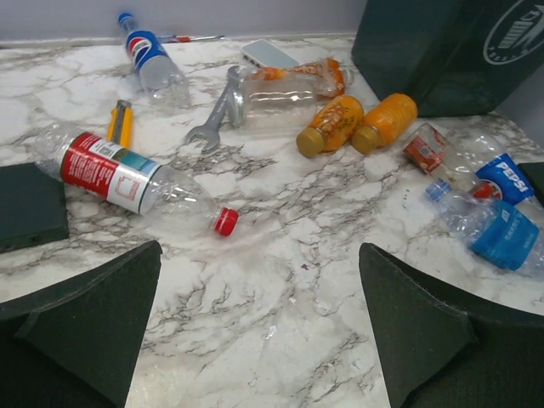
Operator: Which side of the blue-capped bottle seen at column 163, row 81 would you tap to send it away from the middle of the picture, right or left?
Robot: Right.
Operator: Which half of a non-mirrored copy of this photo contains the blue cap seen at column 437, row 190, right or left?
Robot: Right.
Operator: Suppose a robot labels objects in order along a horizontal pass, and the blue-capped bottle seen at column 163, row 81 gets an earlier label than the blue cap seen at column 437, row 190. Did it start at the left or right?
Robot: Left.
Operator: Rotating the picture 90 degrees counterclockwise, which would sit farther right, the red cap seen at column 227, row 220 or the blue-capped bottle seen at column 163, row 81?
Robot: The red cap.
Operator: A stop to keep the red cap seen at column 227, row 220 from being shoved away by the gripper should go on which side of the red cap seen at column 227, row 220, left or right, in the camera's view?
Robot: Left.
